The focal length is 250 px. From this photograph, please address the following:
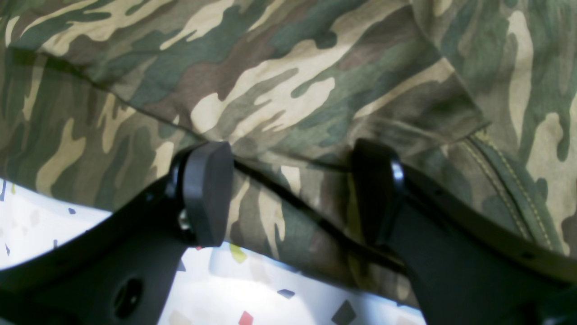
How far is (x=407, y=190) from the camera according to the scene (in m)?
0.07

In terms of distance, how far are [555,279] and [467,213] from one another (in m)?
0.02

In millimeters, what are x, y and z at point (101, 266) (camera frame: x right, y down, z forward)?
(-41, 22, 54)

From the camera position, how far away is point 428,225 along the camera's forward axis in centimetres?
6.8

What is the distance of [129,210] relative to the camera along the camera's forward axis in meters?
0.07

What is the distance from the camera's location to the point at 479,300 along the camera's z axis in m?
0.06

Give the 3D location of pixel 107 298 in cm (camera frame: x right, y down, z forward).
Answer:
(-4.2, 3.1, 5.6)

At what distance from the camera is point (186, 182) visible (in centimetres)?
7.5

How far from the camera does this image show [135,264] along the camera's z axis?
0.06 meters

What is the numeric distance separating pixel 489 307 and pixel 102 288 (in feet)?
0.28

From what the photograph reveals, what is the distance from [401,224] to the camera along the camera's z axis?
7.8 cm

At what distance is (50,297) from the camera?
1.73 inches

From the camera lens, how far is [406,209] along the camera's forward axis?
0.245 feet

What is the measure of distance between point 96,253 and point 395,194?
0.256 feet

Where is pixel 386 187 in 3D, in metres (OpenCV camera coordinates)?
(0.031, 0.008, 0.079)
